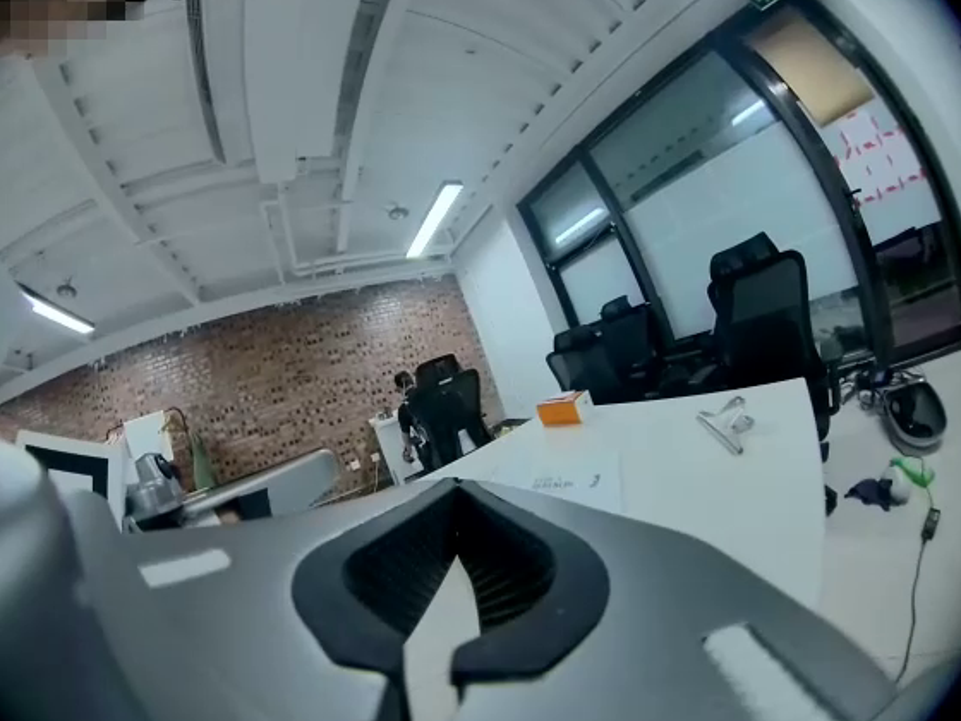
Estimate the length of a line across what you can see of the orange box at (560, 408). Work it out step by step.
Actual span ≈ 16.3 cm
Edges: (537, 408), (591, 408)
Span in the image = 591 - 537 = 54 px
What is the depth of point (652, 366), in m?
1.728
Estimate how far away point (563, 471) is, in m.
0.473
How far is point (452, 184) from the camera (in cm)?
189.7
